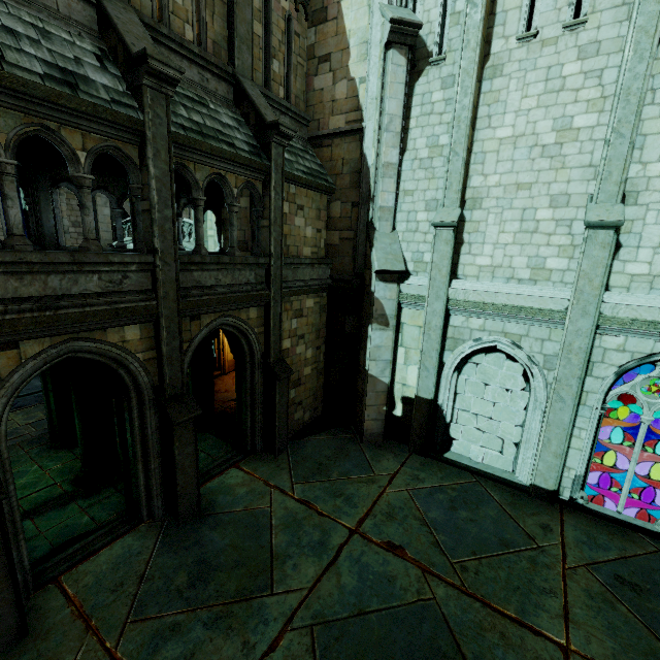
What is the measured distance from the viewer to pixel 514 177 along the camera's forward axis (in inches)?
335

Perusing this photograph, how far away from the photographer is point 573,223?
794 centimetres

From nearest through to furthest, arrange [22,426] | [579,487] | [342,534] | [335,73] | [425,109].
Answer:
[342,534] < [579,487] < [425,109] < [335,73] < [22,426]

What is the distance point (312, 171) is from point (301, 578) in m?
10.5

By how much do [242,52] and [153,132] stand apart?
461cm

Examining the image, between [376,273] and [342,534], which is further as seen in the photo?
[376,273]

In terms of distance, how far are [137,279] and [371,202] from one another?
687cm

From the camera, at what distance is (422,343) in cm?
991

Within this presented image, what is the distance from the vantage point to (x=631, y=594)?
253 inches

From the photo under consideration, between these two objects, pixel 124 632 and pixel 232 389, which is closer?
pixel 124 632

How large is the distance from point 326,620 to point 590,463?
7490 mm

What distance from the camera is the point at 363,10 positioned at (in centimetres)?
991

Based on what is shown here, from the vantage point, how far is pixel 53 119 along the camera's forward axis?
5004mm

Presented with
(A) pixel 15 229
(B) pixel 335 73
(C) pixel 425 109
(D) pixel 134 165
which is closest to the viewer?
(A) pixel 15 229

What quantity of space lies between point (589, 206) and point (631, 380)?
4.20m

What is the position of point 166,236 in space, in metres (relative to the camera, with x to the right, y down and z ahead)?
(-3.19, -1.82, 6.44)

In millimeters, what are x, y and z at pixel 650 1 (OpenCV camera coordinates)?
(6353, -6516, 6547)

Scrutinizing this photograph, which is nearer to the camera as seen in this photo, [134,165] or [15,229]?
[15,229]

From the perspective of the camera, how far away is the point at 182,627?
5.50 meters

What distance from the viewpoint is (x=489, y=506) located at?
8.54 m

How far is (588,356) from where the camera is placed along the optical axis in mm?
7762

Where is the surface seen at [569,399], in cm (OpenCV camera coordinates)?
(590, 171, 812)

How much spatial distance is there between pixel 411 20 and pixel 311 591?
13.4 meters
